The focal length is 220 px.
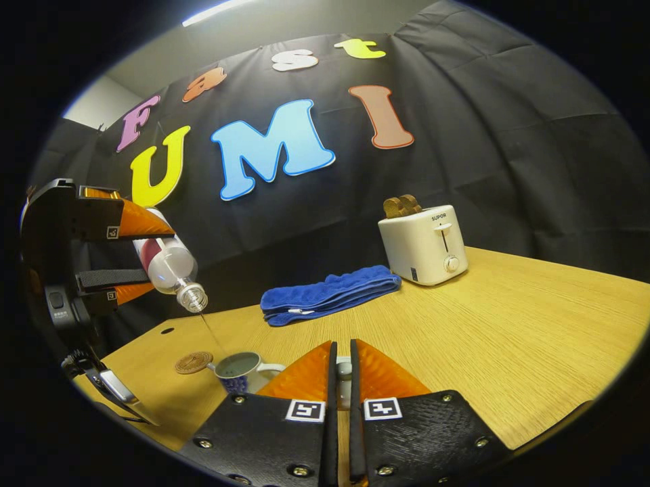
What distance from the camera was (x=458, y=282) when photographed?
36.1cm

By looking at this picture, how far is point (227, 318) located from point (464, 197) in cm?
86.4

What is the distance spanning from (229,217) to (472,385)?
0.693m

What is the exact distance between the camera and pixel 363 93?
2.007 feet

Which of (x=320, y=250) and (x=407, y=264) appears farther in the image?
(x=320, y=250)

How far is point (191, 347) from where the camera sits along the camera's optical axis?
0.368 m

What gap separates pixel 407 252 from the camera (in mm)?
430

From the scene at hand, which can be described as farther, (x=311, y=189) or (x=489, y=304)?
(x=311, y=189)

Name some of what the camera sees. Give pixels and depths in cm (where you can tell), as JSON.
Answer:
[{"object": "small white teapot lid", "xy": [344, 369]}, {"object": "folded blue towel", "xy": [329, 293], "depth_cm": 46.6}, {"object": "bottle", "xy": [169, 266]}, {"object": "coaster", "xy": [193, 363], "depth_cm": 27.6}, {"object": "wooden table", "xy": [516, 339]}, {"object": "white toaster", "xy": [424, 243], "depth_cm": 37.7}]

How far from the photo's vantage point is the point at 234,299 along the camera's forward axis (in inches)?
25.04

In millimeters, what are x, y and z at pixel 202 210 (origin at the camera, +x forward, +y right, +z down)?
(612, -397, -122)

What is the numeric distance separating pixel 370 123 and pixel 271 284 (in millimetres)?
679

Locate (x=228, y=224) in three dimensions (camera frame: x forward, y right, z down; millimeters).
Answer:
(616, -298, -66)

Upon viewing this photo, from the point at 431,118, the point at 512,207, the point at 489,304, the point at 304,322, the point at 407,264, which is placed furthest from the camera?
the point at 431,118

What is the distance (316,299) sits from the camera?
0.466 metres

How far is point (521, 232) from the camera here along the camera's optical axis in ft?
1.630

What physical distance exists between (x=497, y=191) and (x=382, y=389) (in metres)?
0.756

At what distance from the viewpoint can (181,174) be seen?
23.45 inches
